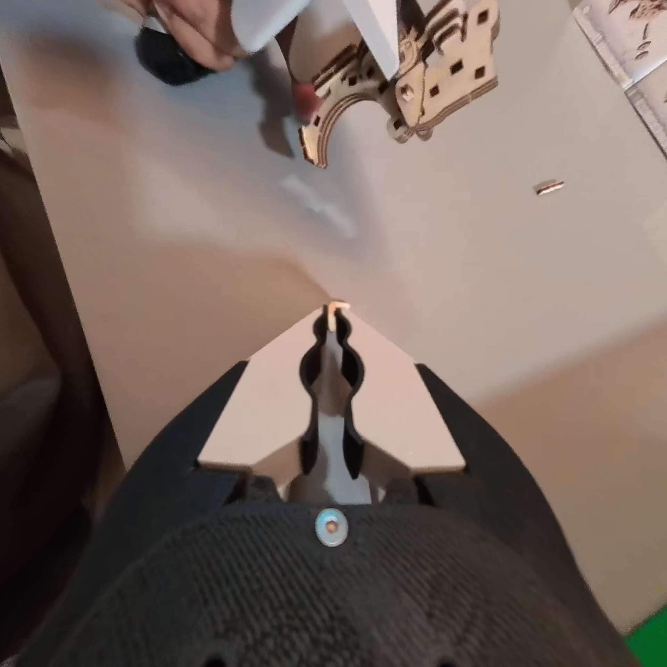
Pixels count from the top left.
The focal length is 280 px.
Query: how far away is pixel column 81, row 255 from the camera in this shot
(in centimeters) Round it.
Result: 15
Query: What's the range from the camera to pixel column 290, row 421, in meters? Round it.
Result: 0.07
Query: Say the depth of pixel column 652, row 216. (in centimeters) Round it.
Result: 21
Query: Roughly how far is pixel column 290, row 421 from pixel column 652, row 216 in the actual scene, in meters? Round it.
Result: 0.30
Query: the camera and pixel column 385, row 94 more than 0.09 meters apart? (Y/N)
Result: Y.
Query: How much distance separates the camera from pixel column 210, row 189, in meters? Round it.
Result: 0.16
